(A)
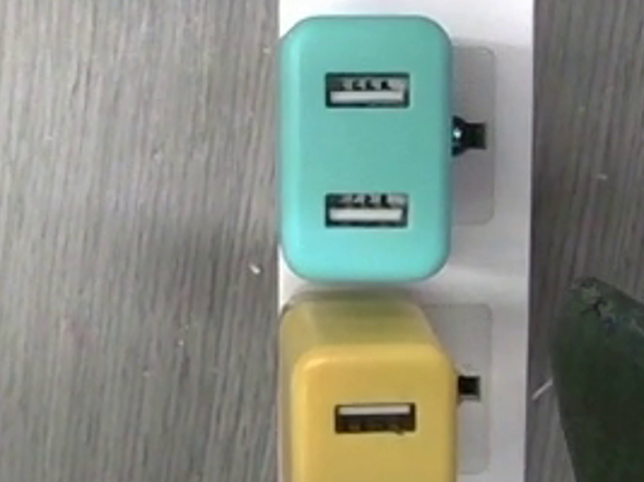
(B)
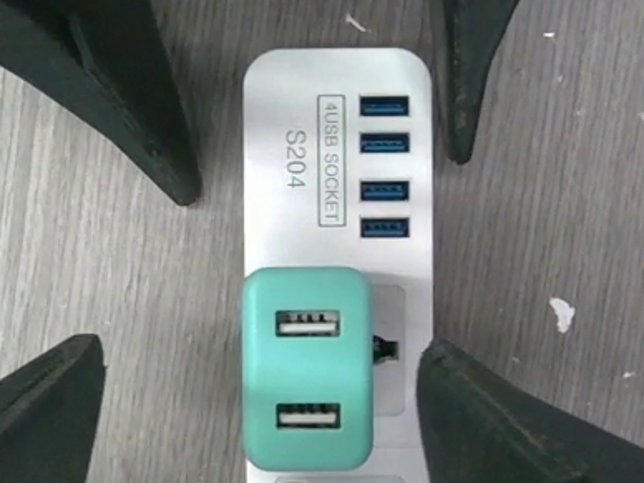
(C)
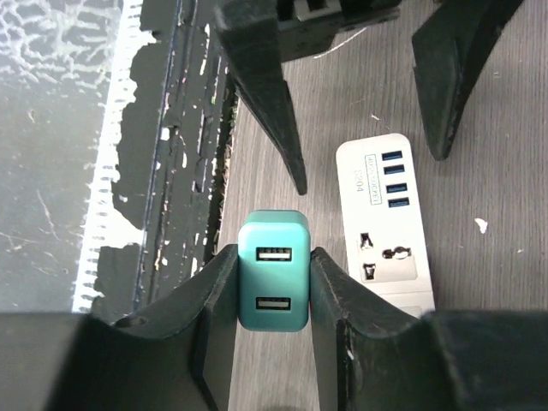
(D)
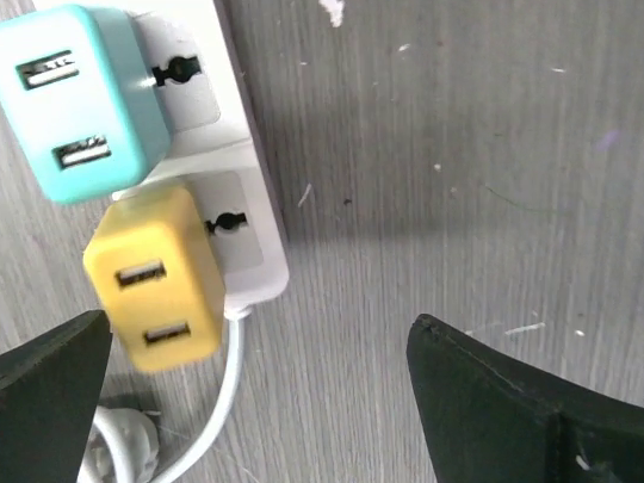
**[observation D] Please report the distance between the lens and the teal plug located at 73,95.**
Around 10.4 centimetres.

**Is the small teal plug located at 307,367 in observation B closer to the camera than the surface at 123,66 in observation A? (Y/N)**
Y.

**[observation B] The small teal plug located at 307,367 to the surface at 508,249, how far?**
Around 10.2 centimetres.

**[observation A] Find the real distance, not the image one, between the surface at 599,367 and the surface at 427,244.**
Around 3.5 centimetres.

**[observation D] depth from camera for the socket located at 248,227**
Around 16.8 centimetres.

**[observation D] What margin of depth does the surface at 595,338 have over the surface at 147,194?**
Around 9.1 centimetres.

